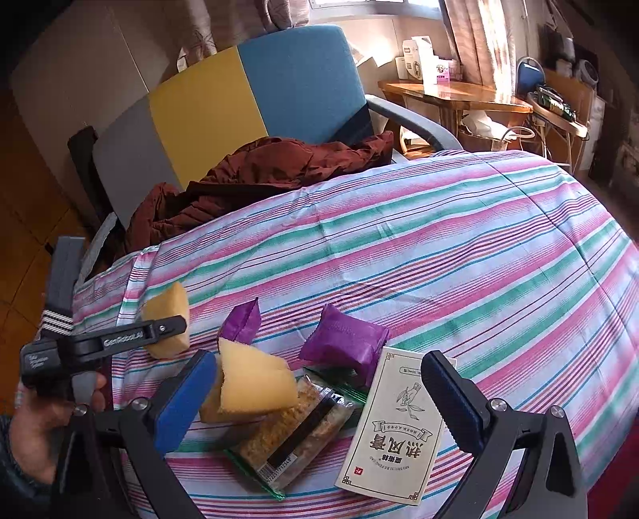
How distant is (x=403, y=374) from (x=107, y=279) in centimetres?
56.9

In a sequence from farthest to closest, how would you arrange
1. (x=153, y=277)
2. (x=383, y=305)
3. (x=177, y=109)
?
1. (x=177, y=109)
2. (x=153, y=277)
3. (x=383, y=305)

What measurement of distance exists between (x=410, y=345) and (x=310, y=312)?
100mm

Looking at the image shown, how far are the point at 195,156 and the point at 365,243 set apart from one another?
779mm

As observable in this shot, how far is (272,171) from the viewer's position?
17.52 inches

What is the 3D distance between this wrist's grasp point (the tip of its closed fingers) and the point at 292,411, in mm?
74

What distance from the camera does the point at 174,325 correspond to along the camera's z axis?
0.661 feet

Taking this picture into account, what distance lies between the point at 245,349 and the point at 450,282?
19.5 centimetres

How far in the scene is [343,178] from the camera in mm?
369

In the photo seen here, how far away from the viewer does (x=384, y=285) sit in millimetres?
236

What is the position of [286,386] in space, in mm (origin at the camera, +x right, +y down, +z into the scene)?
(-22, 74, 158)

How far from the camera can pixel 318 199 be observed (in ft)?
1.123

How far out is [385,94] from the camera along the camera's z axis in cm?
87.3

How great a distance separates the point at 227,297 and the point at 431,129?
568mm

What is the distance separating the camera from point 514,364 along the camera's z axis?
15.3 centimetres

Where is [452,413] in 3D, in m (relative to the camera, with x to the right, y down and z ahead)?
(0.051, 0.051, 0.073)

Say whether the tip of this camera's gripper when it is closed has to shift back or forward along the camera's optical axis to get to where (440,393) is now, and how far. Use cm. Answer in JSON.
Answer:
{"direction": "back", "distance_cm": 4.4}

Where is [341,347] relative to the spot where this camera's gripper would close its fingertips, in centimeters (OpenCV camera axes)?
(1.6, 1.5, 5.0)

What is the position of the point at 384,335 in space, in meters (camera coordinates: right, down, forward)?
(0.055, 0.047, 0.197)

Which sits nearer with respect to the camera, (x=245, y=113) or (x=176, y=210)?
(x=176, y=210)

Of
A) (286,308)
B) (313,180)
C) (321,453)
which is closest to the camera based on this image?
(321,453)

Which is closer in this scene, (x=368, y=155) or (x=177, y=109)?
(x=368, y=155)

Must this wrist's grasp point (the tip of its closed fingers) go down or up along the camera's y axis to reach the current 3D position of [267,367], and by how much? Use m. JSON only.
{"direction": "down", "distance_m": 0.024}

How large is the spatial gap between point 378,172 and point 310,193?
0.378 ft

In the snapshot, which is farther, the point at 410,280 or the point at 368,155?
the point at 368,155

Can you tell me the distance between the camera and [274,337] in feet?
0.752

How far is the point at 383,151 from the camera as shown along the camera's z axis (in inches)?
18.97
